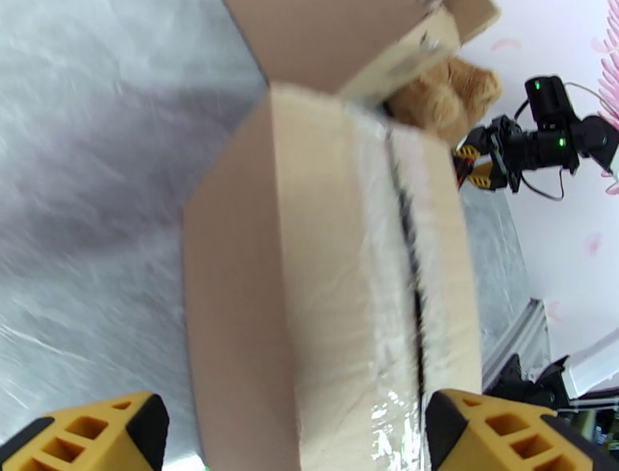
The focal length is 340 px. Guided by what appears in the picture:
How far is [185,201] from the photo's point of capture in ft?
0.882

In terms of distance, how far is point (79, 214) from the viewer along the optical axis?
0.219 meters

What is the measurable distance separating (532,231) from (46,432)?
0.799m

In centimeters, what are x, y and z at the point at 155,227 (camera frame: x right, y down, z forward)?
(-12.3, -0.7, 25.1)

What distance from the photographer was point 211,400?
19.5 cm

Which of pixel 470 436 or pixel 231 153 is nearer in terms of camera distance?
pixel 470 436

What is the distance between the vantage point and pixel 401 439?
12.8 centimetres

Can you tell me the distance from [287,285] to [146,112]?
0.790ft

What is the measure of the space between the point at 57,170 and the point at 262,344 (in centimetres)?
22.7

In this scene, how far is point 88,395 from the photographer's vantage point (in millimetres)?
190

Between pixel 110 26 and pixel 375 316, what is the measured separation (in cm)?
37.4

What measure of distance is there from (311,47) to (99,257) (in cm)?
25.6

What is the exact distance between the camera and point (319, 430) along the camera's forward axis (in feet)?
0.363

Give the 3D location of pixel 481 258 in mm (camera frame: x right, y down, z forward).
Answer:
(276, 35, 490)

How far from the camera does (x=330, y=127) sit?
0.145 meters

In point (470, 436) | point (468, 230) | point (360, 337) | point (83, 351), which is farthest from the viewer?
point (468, 230)

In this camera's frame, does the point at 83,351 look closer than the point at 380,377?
No

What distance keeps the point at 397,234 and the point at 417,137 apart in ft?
0.210

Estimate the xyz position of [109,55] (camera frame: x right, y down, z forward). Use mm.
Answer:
(-197, -182, 253)

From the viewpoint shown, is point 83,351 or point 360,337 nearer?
point 360,337

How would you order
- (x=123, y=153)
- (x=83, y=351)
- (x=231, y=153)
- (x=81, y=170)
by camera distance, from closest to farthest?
(x=231, y=153), (x=83, y=351), (x=81, y=170), (x=123, y=153)

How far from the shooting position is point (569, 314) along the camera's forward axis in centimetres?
58.0

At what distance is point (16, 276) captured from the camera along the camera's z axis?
0.178 m
